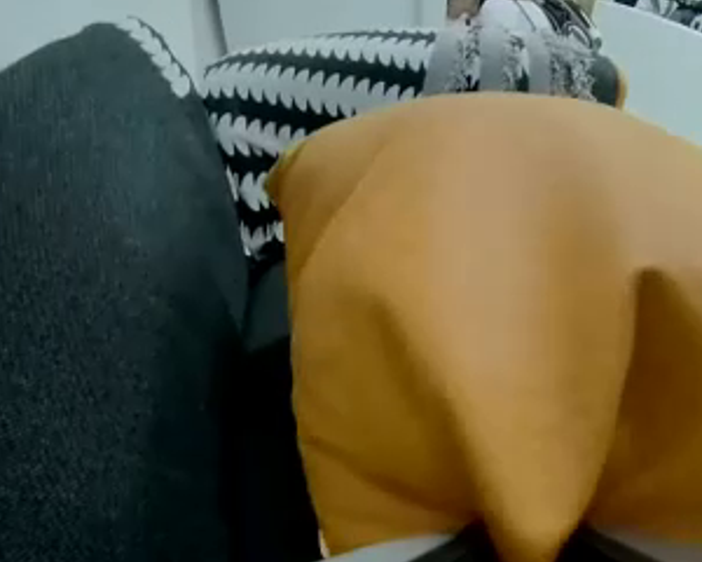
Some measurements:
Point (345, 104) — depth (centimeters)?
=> 41.3 cm
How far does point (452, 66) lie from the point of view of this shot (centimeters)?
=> 38.4 cm
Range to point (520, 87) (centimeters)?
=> 38.5 cm
